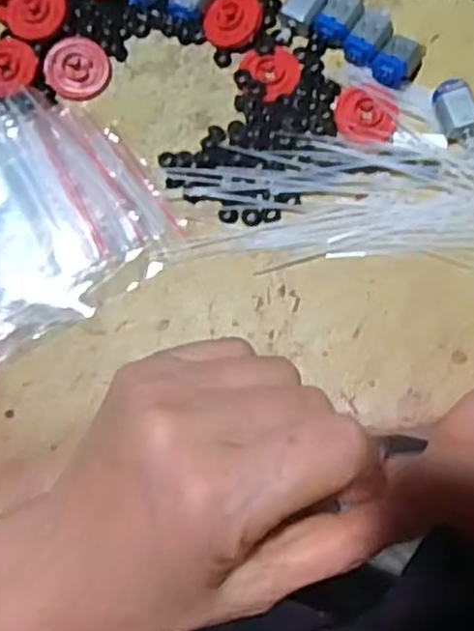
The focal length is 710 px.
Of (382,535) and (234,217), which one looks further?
(234,217)

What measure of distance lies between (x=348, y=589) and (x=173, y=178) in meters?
0.32

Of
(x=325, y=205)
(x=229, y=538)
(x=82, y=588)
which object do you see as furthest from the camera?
(x=325, y=205)

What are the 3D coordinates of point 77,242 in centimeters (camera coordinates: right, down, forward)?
(-7.8, -3.7, 35.9)

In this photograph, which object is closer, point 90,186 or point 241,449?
point 241,449

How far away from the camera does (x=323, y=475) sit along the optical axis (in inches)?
8.10

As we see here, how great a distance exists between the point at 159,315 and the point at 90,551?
5.79 inches

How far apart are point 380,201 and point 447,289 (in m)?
0.06

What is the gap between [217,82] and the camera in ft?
1.23

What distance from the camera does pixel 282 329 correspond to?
13.49 inches

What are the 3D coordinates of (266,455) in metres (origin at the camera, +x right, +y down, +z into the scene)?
(0.009, 0.039, 0.204)

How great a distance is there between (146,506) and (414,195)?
0.21 metres

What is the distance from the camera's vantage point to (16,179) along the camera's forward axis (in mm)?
365

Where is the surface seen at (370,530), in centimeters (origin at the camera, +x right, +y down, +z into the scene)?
(4.2, 6.7, 22.6)

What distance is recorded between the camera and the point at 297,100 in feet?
1.19

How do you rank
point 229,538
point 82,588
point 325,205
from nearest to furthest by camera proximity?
point 229,538
point 82,588
point 325,205

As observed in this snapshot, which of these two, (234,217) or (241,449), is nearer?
(241,449)

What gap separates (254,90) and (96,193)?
0.10 metres

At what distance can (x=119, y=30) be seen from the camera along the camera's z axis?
1.255ft

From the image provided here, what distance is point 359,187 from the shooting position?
352mm

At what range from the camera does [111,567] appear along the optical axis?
216mm

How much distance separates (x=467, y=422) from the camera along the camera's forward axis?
237mm

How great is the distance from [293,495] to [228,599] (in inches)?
1.80
